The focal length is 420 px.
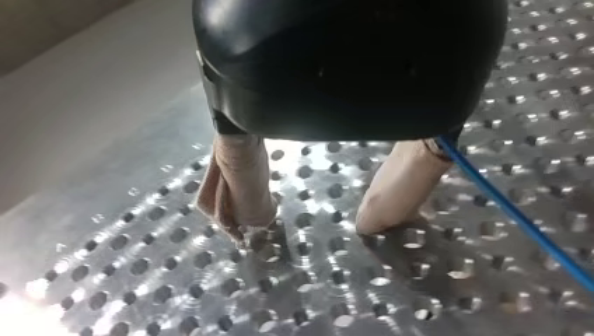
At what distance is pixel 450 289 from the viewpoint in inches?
5.81

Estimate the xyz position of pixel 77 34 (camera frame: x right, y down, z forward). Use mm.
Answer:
(-1052, -691, 2006)

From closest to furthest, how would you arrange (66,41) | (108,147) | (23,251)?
1. (23,251)
2. (108,147)
3. (66,41)

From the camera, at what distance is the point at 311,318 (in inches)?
5.95

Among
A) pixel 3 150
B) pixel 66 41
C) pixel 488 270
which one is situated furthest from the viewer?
pixel 66 41

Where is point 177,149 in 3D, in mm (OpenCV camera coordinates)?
(-67, -17, 228)

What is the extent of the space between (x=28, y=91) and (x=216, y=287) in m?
1.94

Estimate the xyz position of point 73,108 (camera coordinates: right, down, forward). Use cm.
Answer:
(-84.0, -26.8, 157.2)

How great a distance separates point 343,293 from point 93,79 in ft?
5.93

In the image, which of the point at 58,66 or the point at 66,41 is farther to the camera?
the point at 66,41

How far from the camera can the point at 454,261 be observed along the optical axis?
0.505 ft

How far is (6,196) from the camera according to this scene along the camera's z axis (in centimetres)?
129.7

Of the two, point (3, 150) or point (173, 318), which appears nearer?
point (173, 318)

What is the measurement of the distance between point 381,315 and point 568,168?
0.10m

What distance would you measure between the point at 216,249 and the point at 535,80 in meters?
0.17

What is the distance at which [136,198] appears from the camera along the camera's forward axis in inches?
8.26

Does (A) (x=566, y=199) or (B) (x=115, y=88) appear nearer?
(A) (x=566, y=199)

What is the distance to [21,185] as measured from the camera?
1323 mm

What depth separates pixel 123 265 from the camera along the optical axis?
183 millimetres

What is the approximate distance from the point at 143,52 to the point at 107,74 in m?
0.17

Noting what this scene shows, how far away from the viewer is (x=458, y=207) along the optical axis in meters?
0.17

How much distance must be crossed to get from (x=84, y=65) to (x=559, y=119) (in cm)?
194.9

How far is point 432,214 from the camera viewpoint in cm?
16.9
